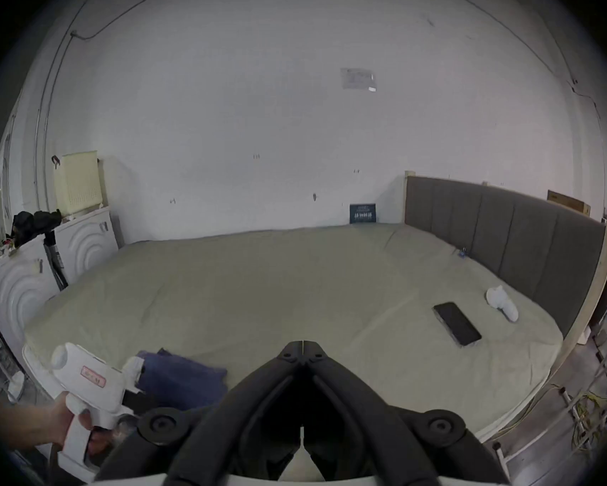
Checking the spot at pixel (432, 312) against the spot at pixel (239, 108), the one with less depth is the spot at pixel (432, 312).
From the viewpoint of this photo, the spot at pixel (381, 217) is 1.275m away.
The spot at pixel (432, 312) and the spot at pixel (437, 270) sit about 0.212m from each other.
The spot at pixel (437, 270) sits 0.566m from the camera.
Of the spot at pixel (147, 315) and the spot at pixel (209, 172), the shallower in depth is the spot at pixel (147, 315).
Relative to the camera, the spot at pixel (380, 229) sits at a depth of 1.063m.
